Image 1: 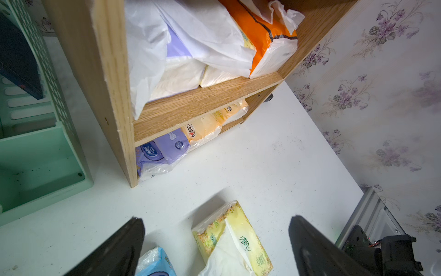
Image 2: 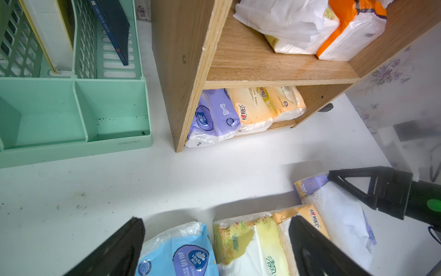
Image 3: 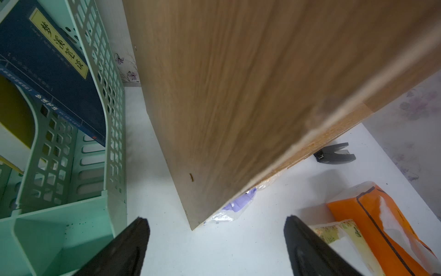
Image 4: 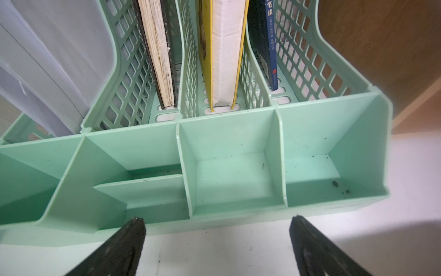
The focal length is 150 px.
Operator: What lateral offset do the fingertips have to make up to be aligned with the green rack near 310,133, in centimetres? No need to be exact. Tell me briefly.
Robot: My estimate is 9 centimetres right.
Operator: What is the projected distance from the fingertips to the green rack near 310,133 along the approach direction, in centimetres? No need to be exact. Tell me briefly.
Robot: 8 centimetres forward.
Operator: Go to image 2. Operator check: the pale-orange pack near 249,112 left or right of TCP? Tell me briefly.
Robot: I'm going with right.
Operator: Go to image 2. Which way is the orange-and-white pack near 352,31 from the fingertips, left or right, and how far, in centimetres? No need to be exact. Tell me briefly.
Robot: Should be 19 centimetres right.
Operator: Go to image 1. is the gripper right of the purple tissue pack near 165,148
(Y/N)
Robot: Y
